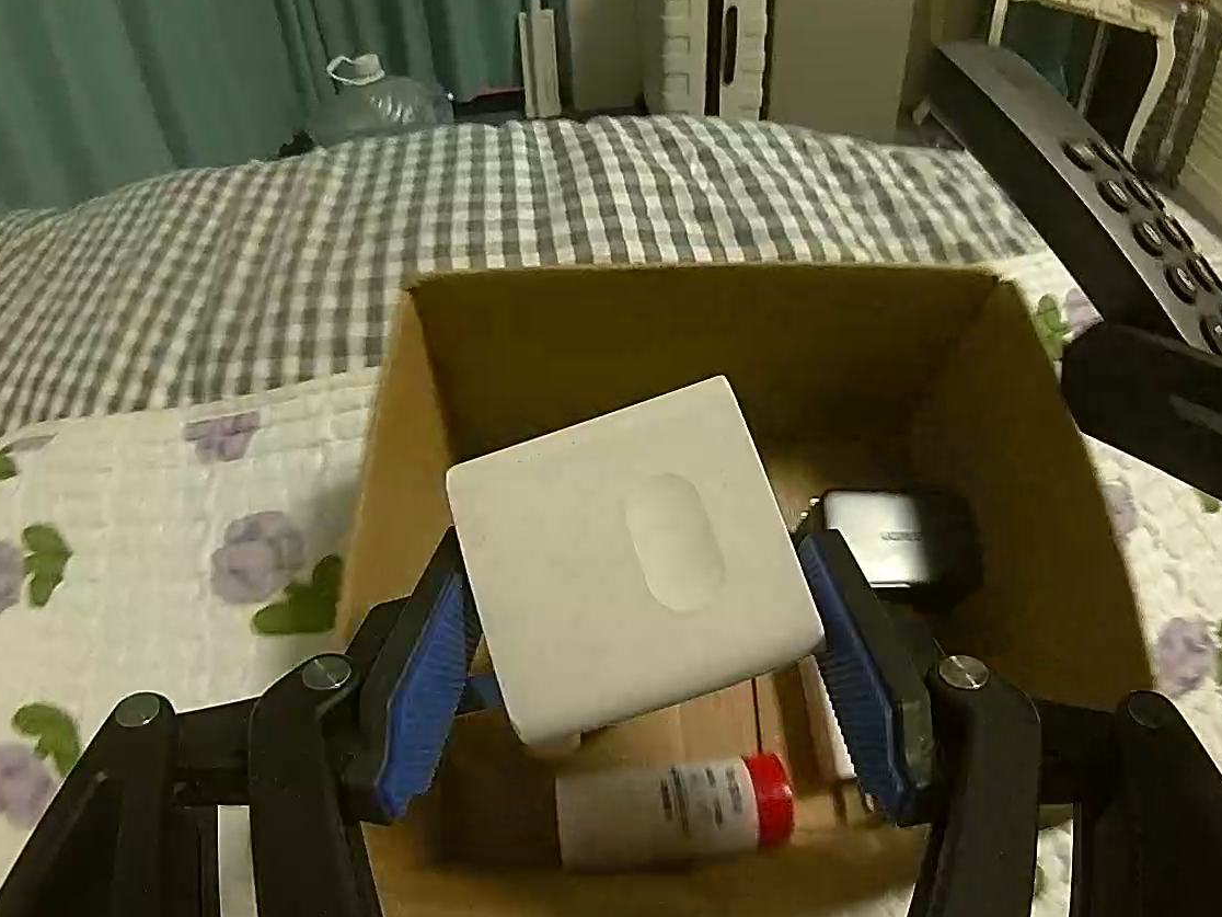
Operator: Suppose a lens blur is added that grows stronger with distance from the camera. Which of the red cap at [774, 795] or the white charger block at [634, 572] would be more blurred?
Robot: the red cap
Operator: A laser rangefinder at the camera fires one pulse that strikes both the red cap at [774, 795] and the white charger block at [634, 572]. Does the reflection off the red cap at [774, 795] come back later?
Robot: yes
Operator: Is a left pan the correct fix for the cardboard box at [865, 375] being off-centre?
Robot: no
